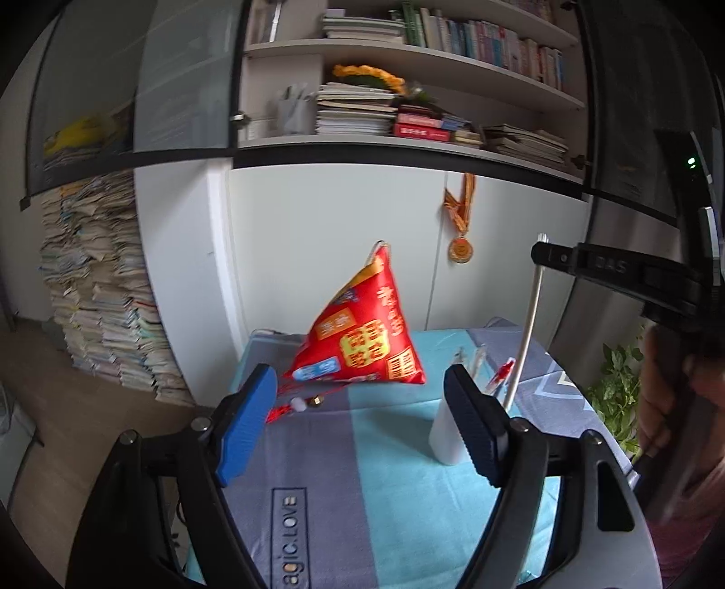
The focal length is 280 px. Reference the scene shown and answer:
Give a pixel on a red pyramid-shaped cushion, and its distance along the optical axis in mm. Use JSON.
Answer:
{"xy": [364, 335], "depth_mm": 352}

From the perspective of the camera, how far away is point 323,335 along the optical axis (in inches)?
13.71

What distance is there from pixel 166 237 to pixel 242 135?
0.314 metres

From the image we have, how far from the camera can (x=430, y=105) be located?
69.7 centimetres

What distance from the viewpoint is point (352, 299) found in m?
0.366

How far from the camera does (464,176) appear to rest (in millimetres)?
604

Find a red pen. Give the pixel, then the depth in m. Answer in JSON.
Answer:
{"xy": [500, 376], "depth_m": 0.264}

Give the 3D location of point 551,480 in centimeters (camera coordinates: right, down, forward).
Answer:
(24.1, 23.7, 23.7)

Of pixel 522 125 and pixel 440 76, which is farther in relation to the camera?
pixel 522 125

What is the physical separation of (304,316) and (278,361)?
312 mm

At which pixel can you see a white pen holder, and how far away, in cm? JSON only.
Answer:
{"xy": [447, 430], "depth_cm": 27.0}

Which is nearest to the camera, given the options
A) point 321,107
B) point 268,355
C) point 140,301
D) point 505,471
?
point 505,471

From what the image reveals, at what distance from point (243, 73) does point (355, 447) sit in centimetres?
79.1

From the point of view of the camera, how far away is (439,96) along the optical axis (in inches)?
29.83

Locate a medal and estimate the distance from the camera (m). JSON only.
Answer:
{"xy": [460, 249], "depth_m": 0.675}

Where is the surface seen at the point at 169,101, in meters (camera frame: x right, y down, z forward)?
(-0.325, -0.324, 0.290)

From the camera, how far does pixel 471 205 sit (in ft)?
2.084

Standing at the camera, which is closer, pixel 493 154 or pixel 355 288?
pixel 355 288

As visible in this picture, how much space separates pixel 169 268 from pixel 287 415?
20.37 inches

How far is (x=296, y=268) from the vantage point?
0.683 metres

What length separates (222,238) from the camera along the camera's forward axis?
0.607 metres

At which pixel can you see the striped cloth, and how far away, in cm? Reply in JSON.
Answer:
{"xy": [389, 494], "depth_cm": 25.2}
